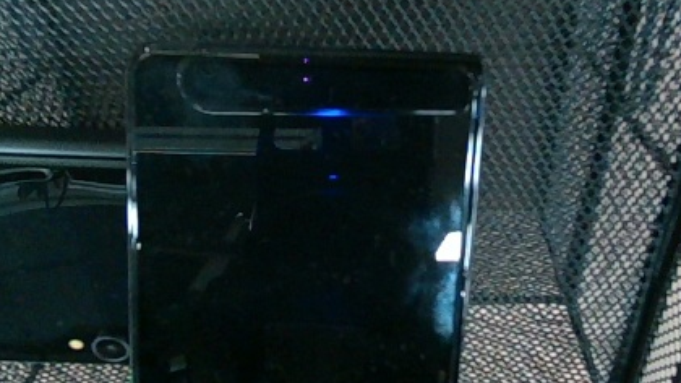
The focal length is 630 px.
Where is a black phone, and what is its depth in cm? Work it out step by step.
Position in the image: (305, 179)
Edges: (132, 312), (462, 312)
Size in the image = 462 - 132 = 330 px
Physical size ≈ 7.4 cm
Depth = focal length · physical size / size in the image = 630 · 7.4 / 330 = 14.1 cm
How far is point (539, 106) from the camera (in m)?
0.299
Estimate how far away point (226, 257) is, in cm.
13.7
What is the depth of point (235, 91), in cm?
13.3
